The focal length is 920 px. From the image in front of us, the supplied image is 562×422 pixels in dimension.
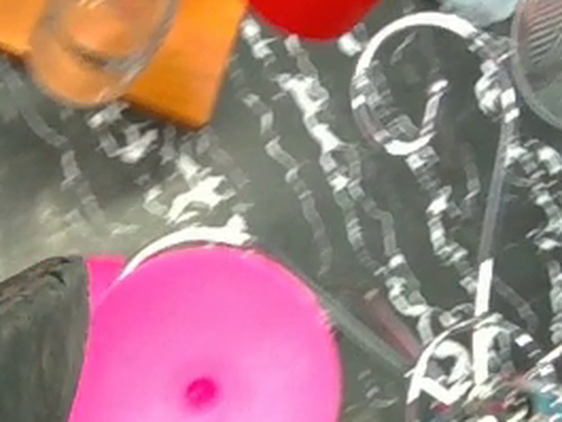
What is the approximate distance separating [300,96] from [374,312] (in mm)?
161

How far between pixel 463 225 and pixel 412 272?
0.191 ft

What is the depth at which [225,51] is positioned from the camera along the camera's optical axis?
616mm

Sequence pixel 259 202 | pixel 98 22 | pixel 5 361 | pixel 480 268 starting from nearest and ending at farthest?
pixel 5 361 < pixel 98 22 < pixel 259 202 < pixel 480 268

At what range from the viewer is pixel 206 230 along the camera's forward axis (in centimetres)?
60.9

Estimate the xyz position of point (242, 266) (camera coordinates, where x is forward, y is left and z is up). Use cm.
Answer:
(24.7, 1.0, -1.4)

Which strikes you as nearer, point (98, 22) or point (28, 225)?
point (98, 22)

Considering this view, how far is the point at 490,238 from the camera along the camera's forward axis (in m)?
0.687

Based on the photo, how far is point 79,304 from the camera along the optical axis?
152 mm

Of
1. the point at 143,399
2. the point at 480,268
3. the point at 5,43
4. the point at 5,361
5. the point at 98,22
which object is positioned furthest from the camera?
the point at 480,268

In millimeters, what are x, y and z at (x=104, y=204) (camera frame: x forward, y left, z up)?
(588, 108, 5)

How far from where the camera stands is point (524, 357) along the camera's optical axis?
68.1 centimetres

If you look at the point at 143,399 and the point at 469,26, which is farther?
the point at 469,26

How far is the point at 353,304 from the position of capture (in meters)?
0.637

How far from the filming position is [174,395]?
0.789ft

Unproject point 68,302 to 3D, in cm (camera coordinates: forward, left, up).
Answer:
(14.6, 3.2, -1.4)

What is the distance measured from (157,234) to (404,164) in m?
0.191

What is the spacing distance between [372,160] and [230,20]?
0.143 meters

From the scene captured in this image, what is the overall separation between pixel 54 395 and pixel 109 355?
93mm

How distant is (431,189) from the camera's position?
2.227ft

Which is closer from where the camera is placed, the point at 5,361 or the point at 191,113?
the point at 5,361

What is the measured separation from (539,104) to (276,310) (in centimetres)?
16.6

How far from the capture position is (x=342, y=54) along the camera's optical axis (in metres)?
0.672
